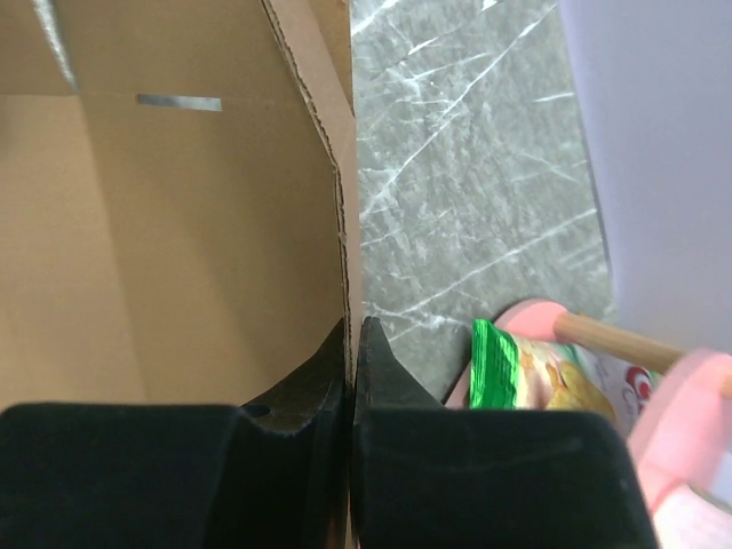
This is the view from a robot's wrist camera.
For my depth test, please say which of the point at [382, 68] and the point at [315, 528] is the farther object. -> point at [382, 68]
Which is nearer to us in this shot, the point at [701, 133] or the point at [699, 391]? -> point at [699, 391]
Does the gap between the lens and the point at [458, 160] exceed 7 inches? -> Yes.
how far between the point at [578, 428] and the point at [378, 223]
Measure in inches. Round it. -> 14
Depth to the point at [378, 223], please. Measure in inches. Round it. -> 15
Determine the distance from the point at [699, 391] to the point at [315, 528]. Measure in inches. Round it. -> 16
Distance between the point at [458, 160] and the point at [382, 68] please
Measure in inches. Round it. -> 4
